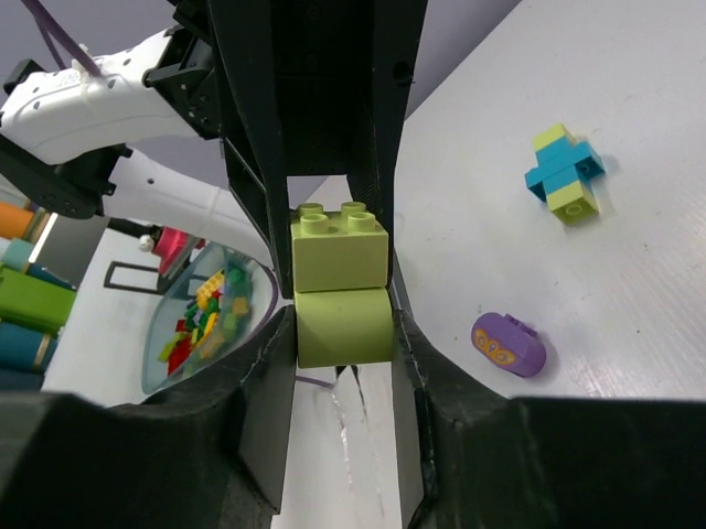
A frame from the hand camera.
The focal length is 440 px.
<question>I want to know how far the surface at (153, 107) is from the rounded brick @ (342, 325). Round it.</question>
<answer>26 cm</answer>
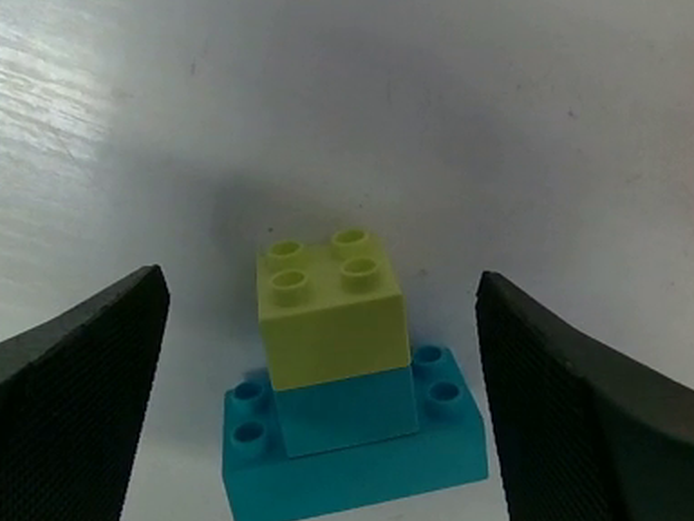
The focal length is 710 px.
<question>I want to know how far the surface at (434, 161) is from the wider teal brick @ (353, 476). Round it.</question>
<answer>8 cm</answer>
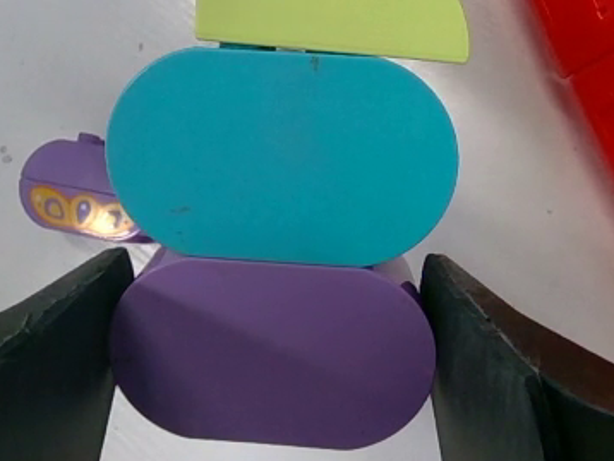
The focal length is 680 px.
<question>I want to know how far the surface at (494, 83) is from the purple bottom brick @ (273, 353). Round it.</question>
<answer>20 cm</answer>
